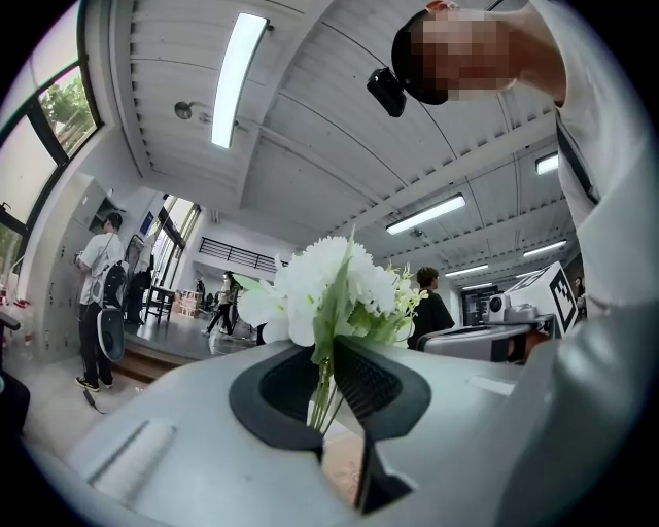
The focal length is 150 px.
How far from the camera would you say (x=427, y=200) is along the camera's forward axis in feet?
6.79

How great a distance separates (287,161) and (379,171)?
1168mm

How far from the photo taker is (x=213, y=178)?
6.524 feet

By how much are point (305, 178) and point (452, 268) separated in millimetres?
5080

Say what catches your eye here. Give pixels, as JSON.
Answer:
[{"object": "blooms", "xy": [331, 284]}]

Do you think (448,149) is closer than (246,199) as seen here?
Yes

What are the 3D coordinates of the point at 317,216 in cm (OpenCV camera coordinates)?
(-18.6, -84.8, 285.9)

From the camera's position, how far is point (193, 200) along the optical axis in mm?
2060

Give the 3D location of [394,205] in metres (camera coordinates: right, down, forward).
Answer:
(0.986, -0.825, 2.100)

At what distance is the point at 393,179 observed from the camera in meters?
1.84

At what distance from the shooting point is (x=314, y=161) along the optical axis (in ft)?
5.67

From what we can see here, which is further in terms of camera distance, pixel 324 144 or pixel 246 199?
pixel 246 199

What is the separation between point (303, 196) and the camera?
2.35 m

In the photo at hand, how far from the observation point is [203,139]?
1325 millimetres

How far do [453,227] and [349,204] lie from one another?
216.6 centimetres

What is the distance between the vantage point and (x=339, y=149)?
1.55m

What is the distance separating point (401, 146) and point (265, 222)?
2.48 meters
